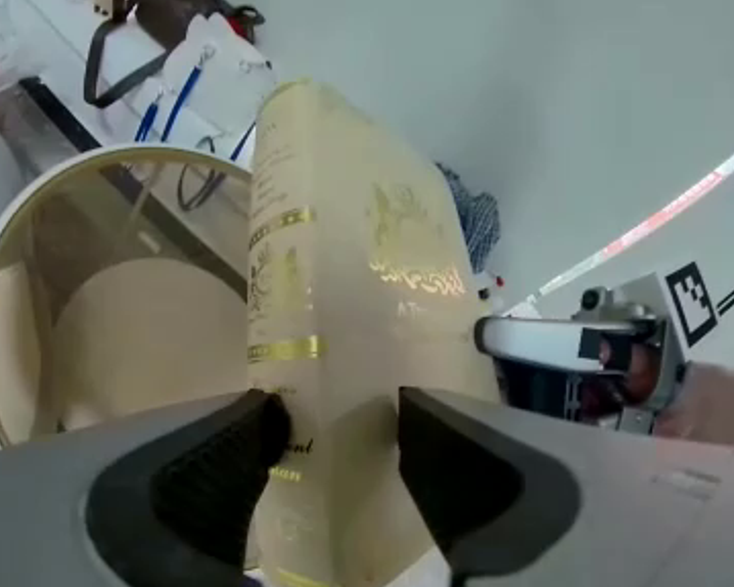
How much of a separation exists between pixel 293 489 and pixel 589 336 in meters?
0.180

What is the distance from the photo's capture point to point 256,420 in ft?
0.285

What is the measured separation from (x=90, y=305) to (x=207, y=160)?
0.340 meters

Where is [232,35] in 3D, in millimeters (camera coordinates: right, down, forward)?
(-275, -524, 464)

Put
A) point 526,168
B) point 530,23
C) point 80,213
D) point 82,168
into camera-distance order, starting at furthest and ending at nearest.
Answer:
point 526,168 > point 530,23 > point 80,213 > point 82,168

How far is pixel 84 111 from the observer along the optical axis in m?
0.542

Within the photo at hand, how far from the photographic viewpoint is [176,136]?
561 mm

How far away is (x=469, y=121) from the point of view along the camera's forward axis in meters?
0.652

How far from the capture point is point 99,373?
414 mm

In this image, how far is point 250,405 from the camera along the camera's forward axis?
0.088 m

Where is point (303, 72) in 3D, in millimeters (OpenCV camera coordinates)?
(-152, -544, 632)

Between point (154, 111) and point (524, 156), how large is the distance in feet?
2.919

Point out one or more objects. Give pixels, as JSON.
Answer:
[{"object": "book", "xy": [342, 273]}]

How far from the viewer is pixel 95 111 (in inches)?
21.40

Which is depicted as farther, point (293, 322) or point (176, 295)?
point (176, 295)

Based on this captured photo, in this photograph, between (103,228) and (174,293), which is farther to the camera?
(174,293)

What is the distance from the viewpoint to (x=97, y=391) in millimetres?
401

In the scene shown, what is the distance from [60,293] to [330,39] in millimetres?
783
